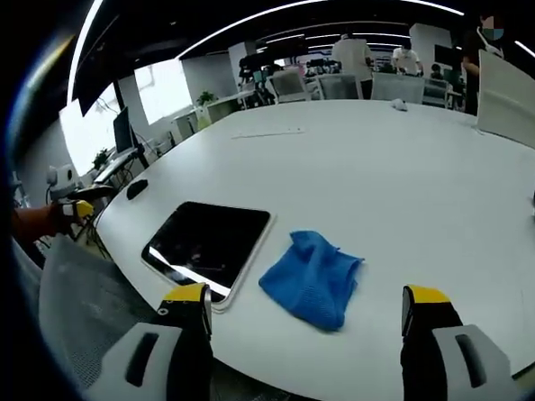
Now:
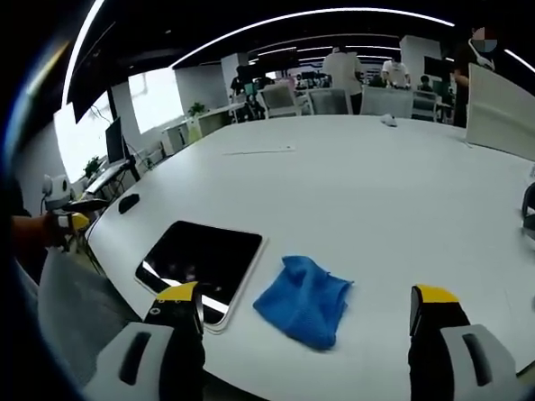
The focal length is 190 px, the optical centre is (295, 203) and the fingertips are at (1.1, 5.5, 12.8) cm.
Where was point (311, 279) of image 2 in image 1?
[319, 255]
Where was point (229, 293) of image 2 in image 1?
[234, 270]
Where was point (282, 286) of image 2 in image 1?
[289, 262]
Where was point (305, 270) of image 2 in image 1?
[314, 246]
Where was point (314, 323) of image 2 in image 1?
[322, 302]
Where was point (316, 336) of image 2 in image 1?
[324, 316]
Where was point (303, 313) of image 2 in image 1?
[310, 291]
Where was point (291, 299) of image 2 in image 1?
[298, 276]
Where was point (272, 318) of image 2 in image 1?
[278, 296]
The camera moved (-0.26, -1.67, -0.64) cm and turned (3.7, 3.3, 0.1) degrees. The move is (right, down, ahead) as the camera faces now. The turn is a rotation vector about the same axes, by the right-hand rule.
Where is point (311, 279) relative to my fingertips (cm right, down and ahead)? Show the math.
Match in image 1: (319, 255)
Lens distortion: too large to triangulate
Depth ≈ 19.6 cm
Right of the camera ≈ 1.7 cm
Down from the camera ≈ 8.3 cm
From the fingertips = (right, down, depth) - fingertips = (1.7, 8.3, 19.6) - (1.1, 5.5, 12.8) = (0.6, 2.8, 6.8) cm
Would closing now pinch that exact spot? no
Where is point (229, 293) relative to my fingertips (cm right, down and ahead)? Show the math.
Match in image 1: (234, 270)
Lens distortion: too large to triangulate
Depth ≈ 21.0 cm
Right of the camera ≈ -8.4 cm
Down from the camera ≈ 11.3 cm
From the fingertips = (right, down, depth) - fingertips = (-8.4, 11.3, 21.0) - (1.1, 5.5, 12.8) = (-9.5, 5.8, 8.2) cm
Would closing now pinch that exact spot? no
